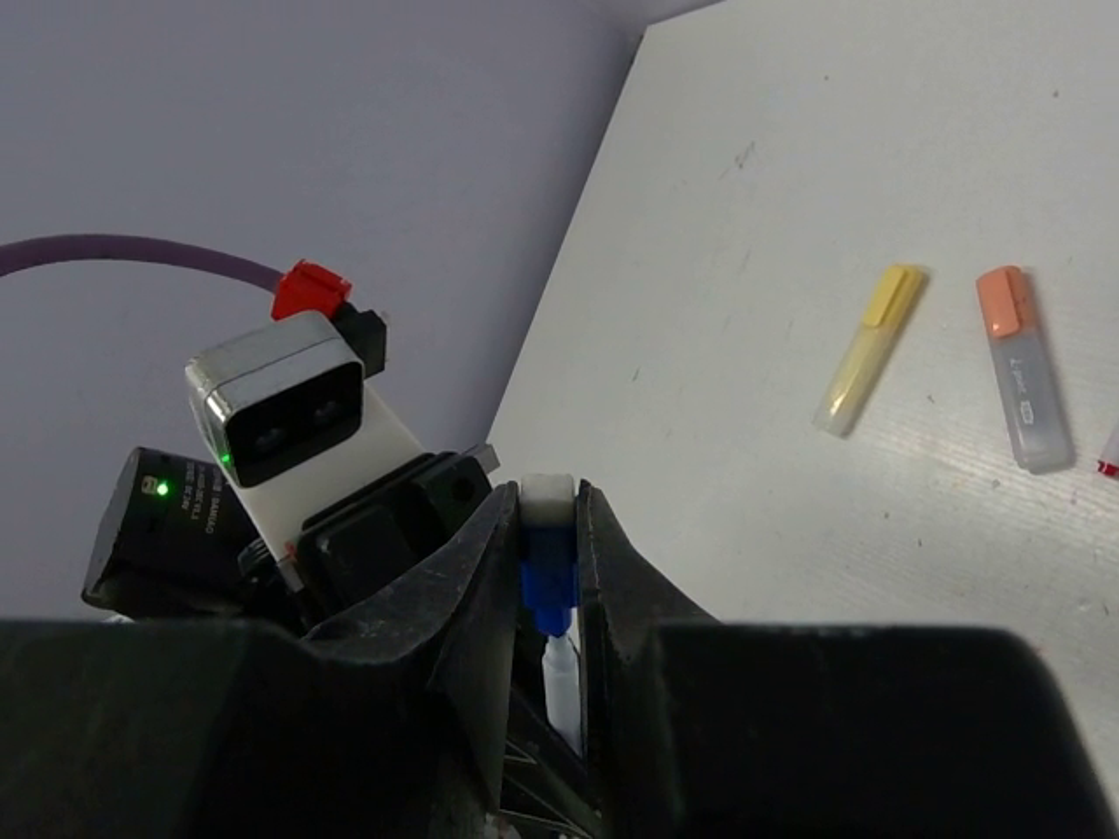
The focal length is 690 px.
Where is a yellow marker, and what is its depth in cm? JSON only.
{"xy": [896, 296], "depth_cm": 43.6}
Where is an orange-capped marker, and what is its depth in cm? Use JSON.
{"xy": [1023, 371], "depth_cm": 36.8}
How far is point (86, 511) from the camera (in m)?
0.669
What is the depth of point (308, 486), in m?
0.213
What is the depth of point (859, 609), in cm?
41.5
